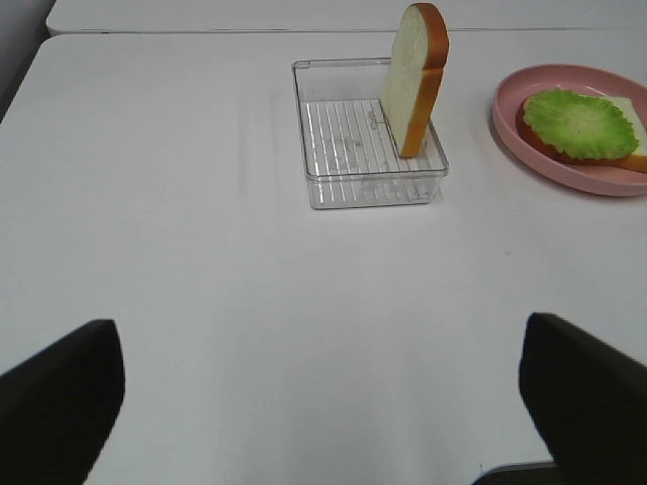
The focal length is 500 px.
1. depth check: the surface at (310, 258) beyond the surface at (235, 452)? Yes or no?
Yes.
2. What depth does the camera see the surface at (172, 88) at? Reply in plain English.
The surface at (172, 88) appears at a camera distance of 60.1 centimeters.
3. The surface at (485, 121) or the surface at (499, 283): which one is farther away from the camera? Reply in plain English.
Seen from the camera, of the surface at (485, 121) and the surface at (499, 283) the further one is the surface at (485, 121).
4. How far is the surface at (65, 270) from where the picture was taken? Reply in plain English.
Measured from the camera, the surface at (65, 270) is 42.5 centimeters away.
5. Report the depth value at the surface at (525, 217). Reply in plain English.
Relative to the camera, the surface at (525, 217) sits at a depth of 48.1 centimeters.
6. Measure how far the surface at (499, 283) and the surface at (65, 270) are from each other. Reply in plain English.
The estimated distance from the surface at (65, 270) to the surface at (499, 283) is 36.9 centimeters.
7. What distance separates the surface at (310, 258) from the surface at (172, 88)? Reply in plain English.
A string stretched from the surface at (310, 258) to the surface at (172, 88) would measure 30.2 centimeters.
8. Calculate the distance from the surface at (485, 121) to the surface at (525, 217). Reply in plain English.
The distance separating the surface at (485, 121) and the surface at (525, 217) is roughly 14.8 centimeters.
